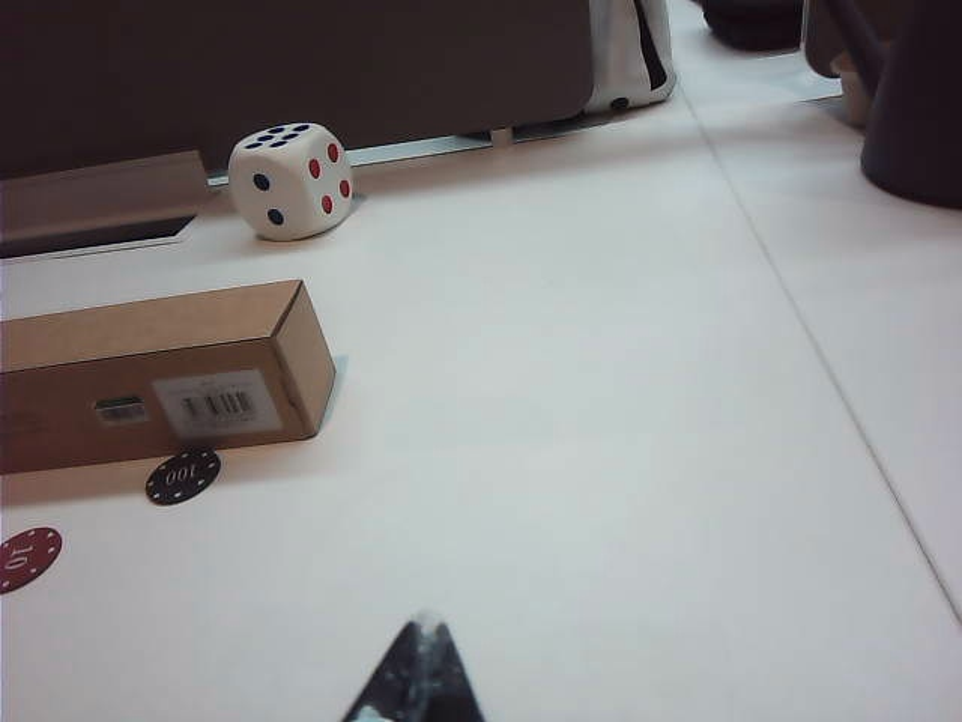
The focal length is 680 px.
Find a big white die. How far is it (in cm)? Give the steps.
Location: (293, 181)
Opposite edges: (232, 201), (349, 162)
Size in pixels = √((349 - 232)² + (201 - 162)²) = 123 px
True size ≈ 11.0 cm
Distance from the camera = focal length · true size / size in pixels = 680 · 11.0 / 123 = 60.8 cm
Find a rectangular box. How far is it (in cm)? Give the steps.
Location: (152, 378)
Opposite edges: (153, 300), (171, 451)
Size in pixels = √((171 - 153)² + (451 - 300)²) = 152 px
True size ≈ 8.8 cm
Distance from the camera = focal length · true size / size in pixels = 680 · 8.8 / 152 = 39.4 cm
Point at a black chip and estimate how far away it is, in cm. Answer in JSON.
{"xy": [185, 476], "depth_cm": 36.7}
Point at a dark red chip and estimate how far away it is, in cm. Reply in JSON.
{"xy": [27, 558], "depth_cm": 33.6}
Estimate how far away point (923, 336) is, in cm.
36.7
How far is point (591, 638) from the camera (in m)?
0.26
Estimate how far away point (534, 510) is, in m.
0.31
